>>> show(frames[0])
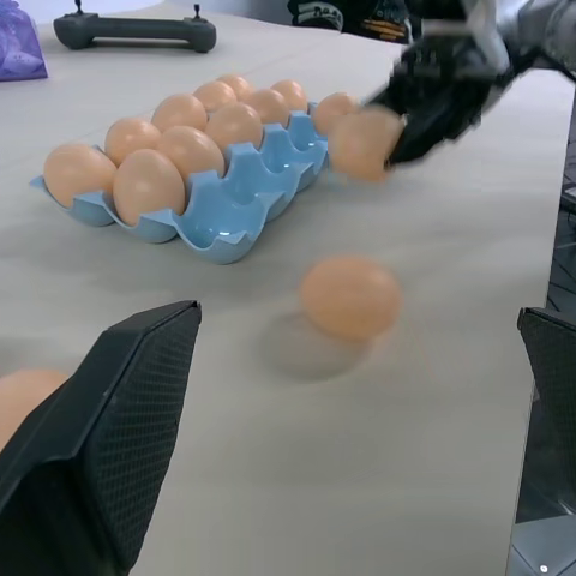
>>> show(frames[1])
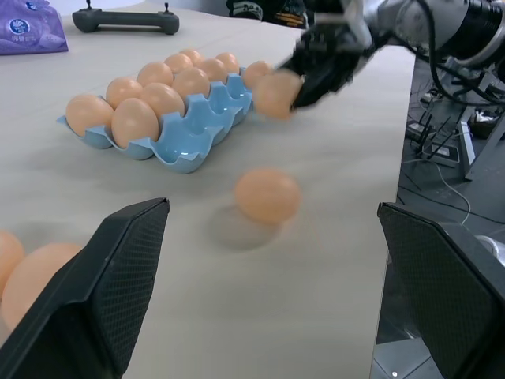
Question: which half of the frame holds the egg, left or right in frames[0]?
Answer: left

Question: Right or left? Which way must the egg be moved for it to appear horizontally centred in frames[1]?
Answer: right

